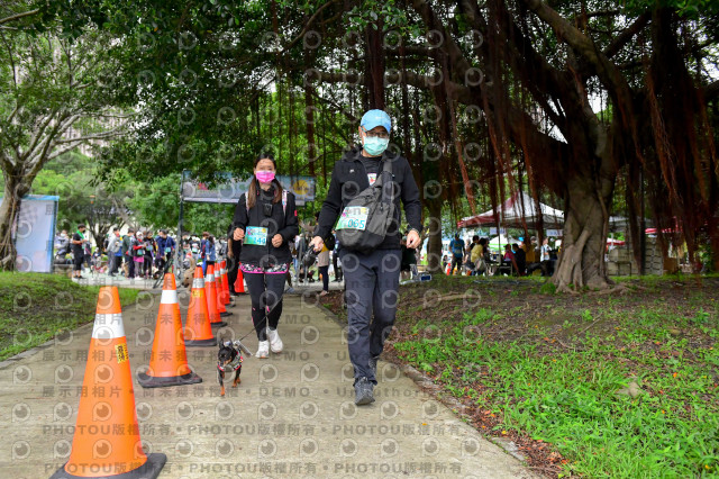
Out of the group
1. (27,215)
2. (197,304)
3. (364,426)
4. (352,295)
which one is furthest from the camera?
(27,215)

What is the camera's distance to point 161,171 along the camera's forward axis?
1188 centimetres

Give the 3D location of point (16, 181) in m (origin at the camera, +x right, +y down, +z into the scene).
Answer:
(-9.42, -1.59, 15.09)

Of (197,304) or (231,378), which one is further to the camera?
(197,304)

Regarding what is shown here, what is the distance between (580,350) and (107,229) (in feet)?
159

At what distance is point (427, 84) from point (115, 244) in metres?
15.0

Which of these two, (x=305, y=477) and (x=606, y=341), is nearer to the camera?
(x=305, y=477)

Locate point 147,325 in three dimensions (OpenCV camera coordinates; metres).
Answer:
(-2.69, 1.09, 6.98)

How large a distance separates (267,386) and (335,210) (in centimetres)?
135

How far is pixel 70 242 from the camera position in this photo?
20281 mm

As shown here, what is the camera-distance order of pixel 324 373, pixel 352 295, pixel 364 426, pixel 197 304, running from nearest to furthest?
pixel 364 426
pixel 352 295
pixel 324 373
pixel 197 304

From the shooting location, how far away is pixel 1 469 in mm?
2432

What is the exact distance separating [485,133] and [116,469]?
6355mm

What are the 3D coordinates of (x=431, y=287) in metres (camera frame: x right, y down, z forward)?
(1.32, 0.87, 10.00)

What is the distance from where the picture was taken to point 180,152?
35.8 feet

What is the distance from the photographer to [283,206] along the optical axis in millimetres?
5070

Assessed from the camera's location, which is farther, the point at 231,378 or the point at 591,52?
the point at 591,52

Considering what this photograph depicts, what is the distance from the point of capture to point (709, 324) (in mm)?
4828

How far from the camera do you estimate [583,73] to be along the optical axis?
749 cm

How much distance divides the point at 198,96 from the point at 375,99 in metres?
3.69

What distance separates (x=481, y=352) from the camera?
15.5ft

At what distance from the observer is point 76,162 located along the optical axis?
39.4 meters

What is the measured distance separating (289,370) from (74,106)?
41.1 feet
